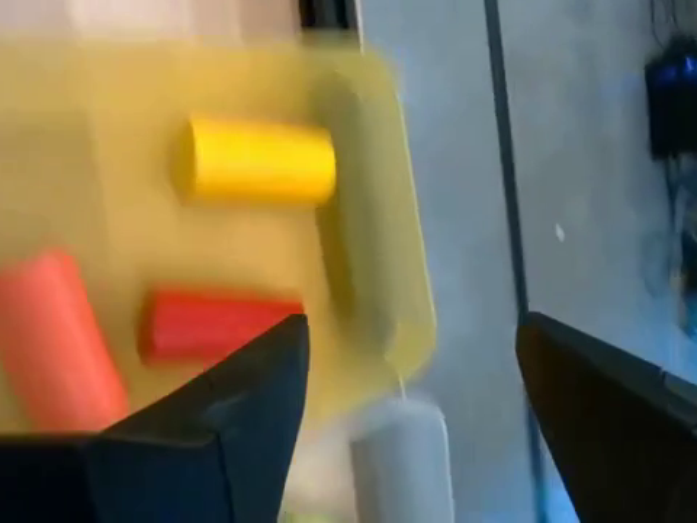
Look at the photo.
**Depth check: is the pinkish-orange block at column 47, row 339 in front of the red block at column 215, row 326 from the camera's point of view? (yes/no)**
Yes.

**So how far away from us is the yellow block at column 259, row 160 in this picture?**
18.6cm.

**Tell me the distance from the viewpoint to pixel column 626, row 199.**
214.4cm.

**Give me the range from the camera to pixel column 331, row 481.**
24.3cm.

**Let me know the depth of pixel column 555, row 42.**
182.5cm.

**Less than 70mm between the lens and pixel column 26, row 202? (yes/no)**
No.

